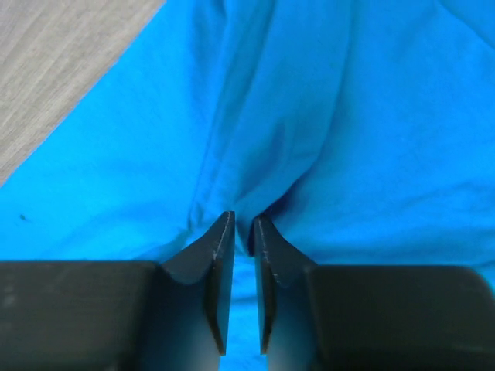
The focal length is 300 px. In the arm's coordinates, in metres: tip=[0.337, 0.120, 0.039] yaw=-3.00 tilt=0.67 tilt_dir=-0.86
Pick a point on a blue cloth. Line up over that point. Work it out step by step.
Blue cloth: at (339, 116)
Going straight down, the gripper lands at: (253, 211)
Offset right in the image ≈ 0.039 m
Offset up in the image ≈ 0.051 m
Image right, in the arm's axes = (cos(yaw), sin(yaw)) = (cos(-3.00), sin(-3.00)) = (-0.990, -0.141)
Image up, in the arm's axes = (-sin(yaw), cos(yaw)) = (0.141, -0.990)
Move = offset right · image right + offset up · image up = 0.039 · (-0.990, -0.141) + 0.051 · (0.141, -0.990) = (-0.031, -0.056) m
Goal = tip + move = (0.337, 0.120) + (-0.031, -0.056) = (0.306, 0.064) m
Length of the move = √((-0.031)² + (-0.056)²) = 0.064 m
Lined up before moving (within 0.02 m)? 0.064 ≥ 0.02, so no
